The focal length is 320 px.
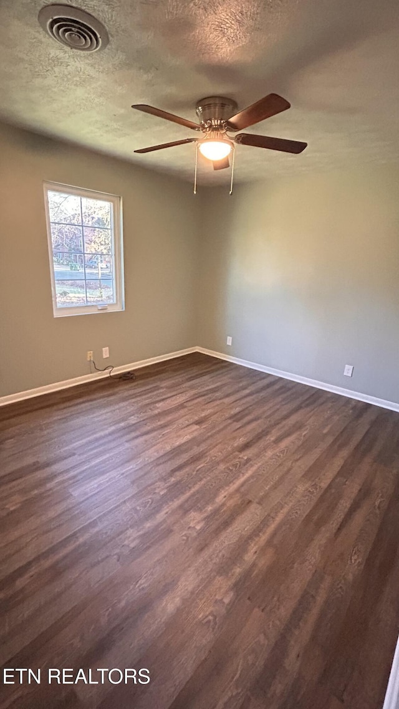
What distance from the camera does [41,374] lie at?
3273mm

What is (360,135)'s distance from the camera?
2377 mm

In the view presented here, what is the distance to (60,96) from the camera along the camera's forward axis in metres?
2.02

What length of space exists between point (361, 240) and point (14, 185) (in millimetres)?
3337

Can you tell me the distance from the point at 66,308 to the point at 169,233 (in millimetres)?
1700

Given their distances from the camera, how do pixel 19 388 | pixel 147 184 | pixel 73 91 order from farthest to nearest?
pixel 147 184
pixel 19 388
pixel 73 91

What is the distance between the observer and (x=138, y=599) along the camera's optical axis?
1394 mm

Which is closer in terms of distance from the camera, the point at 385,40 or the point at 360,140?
the point at 385,40

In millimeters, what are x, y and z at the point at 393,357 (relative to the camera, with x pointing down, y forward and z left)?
(35, 3268, -2007)

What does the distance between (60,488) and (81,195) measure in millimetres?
2798

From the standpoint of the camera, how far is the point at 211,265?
4598mm

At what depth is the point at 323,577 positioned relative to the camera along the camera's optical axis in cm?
153

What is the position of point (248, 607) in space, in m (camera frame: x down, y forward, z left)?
(1.11, 1.38, -0.21)

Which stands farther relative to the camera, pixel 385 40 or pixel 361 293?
pixel 361 293

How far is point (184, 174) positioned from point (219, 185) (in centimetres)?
61

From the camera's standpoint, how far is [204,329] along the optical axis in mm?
4895

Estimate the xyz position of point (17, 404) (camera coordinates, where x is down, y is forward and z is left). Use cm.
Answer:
(48, 307, 176)

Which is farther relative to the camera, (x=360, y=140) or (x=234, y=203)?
(x=234, y=203)

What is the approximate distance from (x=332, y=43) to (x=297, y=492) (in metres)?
2.39

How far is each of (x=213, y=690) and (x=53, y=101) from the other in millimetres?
3193

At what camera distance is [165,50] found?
1538 millimetres

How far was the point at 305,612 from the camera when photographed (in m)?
1.38

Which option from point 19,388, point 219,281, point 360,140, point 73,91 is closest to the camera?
point 73,91
